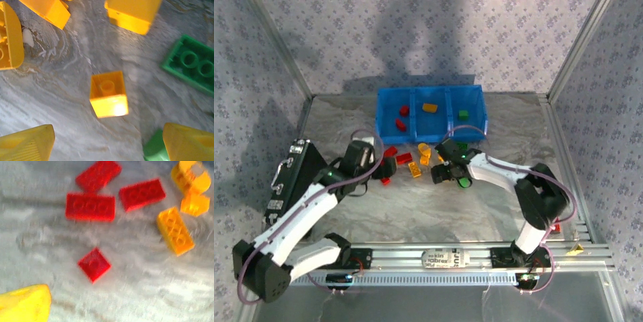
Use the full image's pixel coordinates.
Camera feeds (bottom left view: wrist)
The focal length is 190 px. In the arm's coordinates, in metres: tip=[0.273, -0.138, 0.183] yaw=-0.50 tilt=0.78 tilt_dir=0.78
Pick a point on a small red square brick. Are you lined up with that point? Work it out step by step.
Small red square brick: at (94, 264)
Going straight down, the gripper lands at: (100, 285)
Error right in the image ≈ -0.011 m
Error up in the image ≈ 0.025 m
Image right, in the arm's axes = (cos(yaw), sin(yaw)) = (cos(-0.50), sin(-0.50)) = (0.878, -0.479)
Image up, in the arm's axes = (-sin(yaw), cos(yaw)) = (0.479, 0.878)
Move = error right * image right + error up * image up = -0.011 * (0.878, -0.479) + 0.025 * (0.479, 0.878) = (0.002, 0.027) m
New position = tip + move = (0.273, -0.138) + (0.002, 0.027) = (0.275, -0.111) m
Length of the move = sqrt(0.002^2 + 0.027^2) = 0.027 m
Lined up (within 0.02 m)? 0.027 >= 0.02, so no
